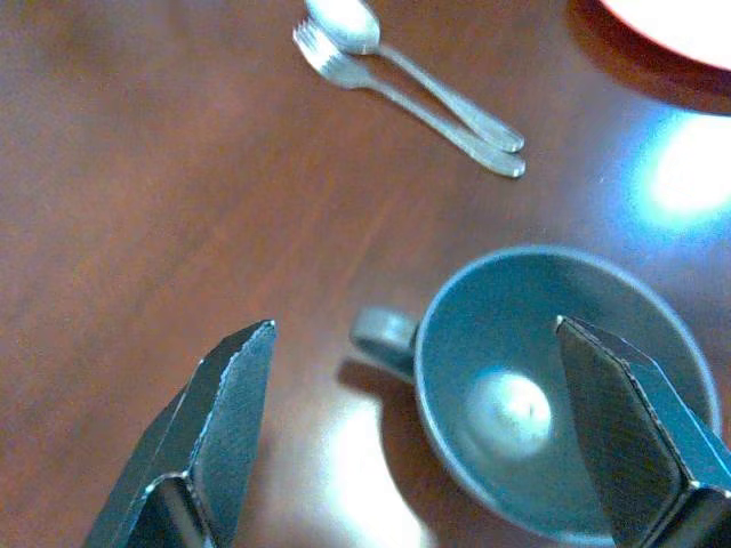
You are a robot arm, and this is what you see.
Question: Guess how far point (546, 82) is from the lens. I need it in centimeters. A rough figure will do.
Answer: ~30 centimeters.

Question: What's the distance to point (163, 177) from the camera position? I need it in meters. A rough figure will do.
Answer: ~0.25 meters.

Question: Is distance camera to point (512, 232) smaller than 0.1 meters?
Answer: No.

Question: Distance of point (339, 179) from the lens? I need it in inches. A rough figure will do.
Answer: ~10 inches.

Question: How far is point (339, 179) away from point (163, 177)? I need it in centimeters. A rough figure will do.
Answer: ~9 centimeters.

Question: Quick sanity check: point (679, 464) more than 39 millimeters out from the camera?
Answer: Yes.

